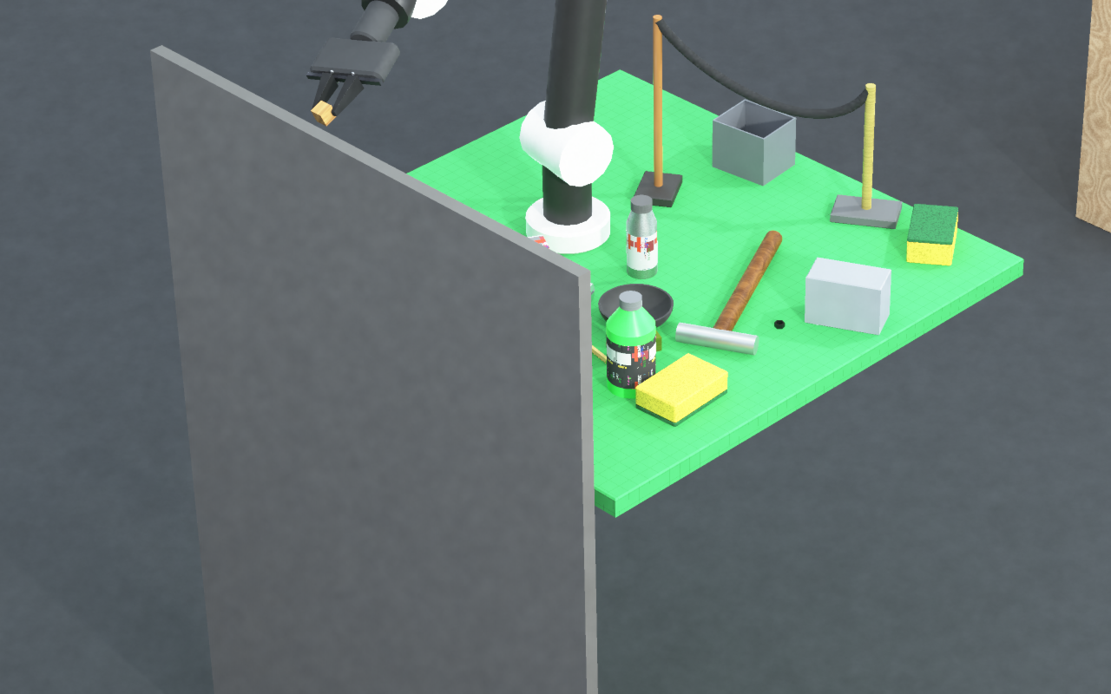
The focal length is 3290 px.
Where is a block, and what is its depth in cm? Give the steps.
Pixel: (847, 296)
Edges: (805, 289), (888, 303)
Size in pixels = √((888 - 805)² + (303 - 289)²) = 84 px
True size ≈ 11.4 cm
Distance = focal length × true size / size in pixels = 3290 × 11.4 / 84 = 446.5 cm
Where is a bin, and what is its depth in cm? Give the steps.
Pixel: (753, 142)
Edges: (713, 127), (794, 157)
Size in pixels = √((794 - 713)² + (157 - 127)²) = 86 px
True size ≈ 12.9 cm
Distance = focal length × true size / size in pixels = 3290 × 12.9 / 86 = 493.5 cm
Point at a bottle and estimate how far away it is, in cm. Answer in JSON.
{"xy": [641, 238], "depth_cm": 457.1}
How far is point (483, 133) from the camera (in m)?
6.67
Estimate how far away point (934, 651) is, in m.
5.24
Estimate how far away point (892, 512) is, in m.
5.56
